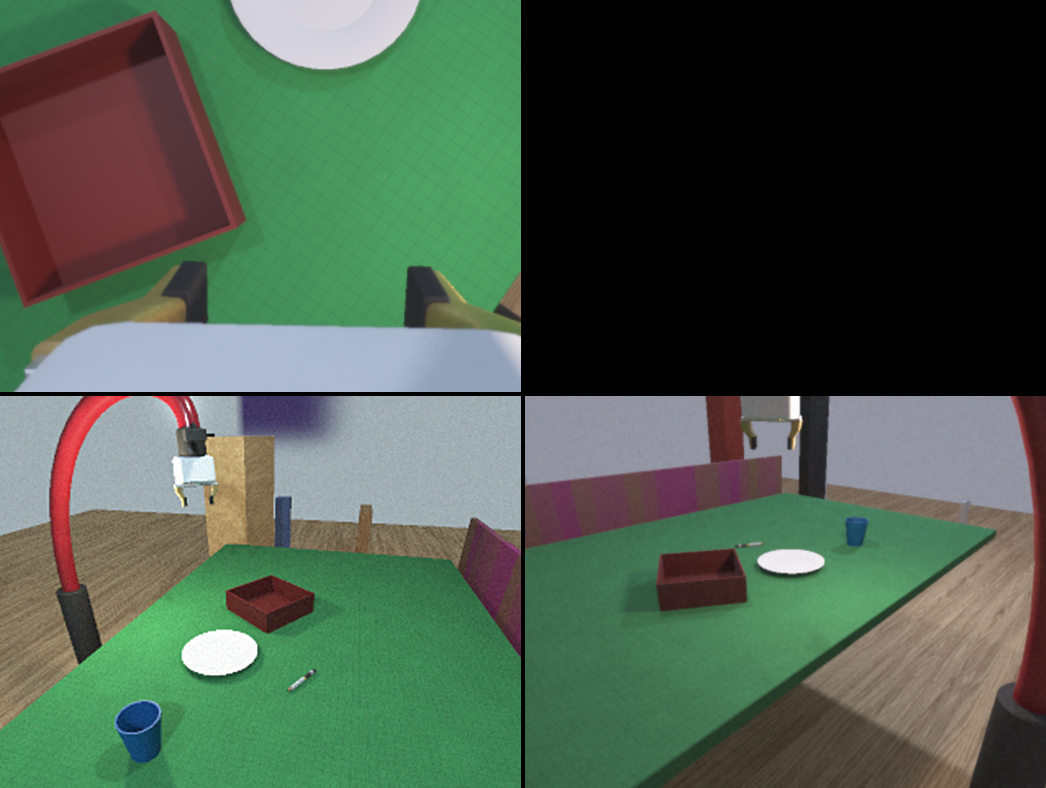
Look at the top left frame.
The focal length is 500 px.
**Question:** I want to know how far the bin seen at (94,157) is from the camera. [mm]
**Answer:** 469 mm

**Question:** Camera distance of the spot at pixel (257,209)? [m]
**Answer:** 0.460 m

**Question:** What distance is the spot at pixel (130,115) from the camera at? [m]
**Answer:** 0.464 m

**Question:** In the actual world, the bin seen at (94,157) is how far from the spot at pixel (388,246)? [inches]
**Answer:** 10.9 in

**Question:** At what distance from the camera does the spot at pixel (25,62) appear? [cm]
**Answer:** 41.1 cm

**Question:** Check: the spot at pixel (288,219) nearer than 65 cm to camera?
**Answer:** Yes

